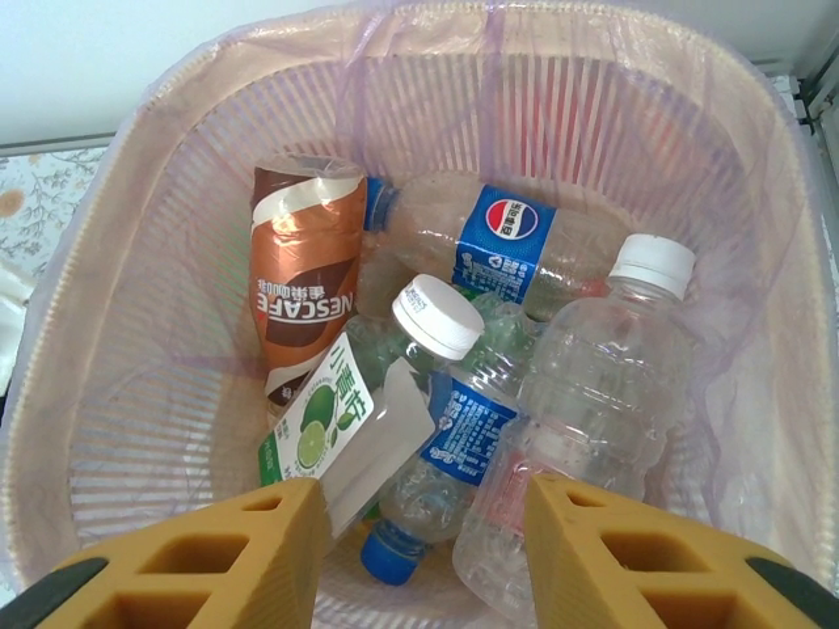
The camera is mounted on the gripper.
In reality, the blue cap near (x=391, y=562) is 29 mm wide.
For the white cap near (x=435, y=315), the width is 38 mm.
Relative to the camera, the blue-capped bottle near (x=488, y=239) sits at a depth of 275 mm.
